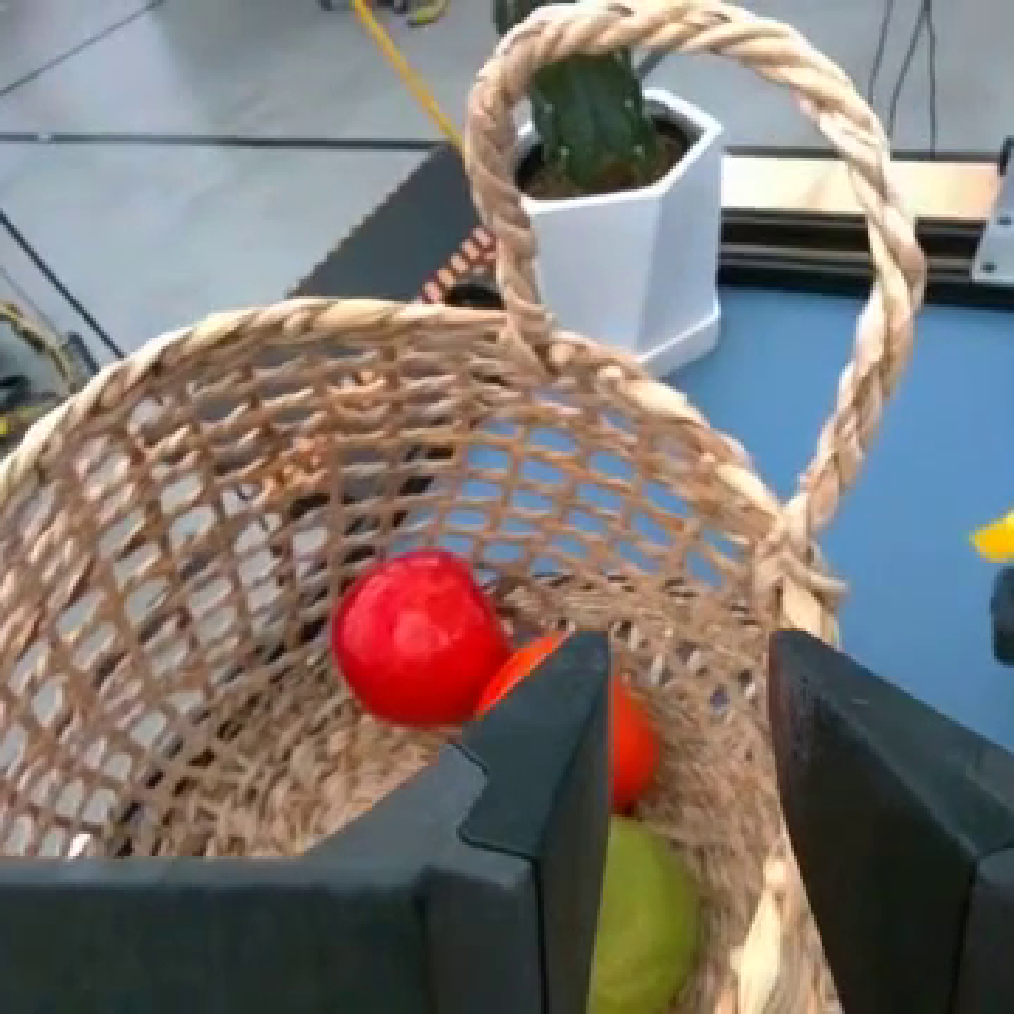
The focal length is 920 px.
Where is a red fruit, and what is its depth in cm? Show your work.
Position in the image: (418, 637)
Edge pixels: (345, 680), (491, 607)
Apparent span = sqrt((491 - 345)^2 + (680 - 607)^2) = 163 px
Physical span ≈ 7.1 cm
Distance from the camera = focal length * physical span / apparent span = 920 * 7.1 / 163 = 40.1 cm
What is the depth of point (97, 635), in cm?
38.0
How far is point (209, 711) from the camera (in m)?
0.449
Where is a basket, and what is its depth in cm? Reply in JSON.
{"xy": [85, 702], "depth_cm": 38.5}
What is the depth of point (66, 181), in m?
3.399
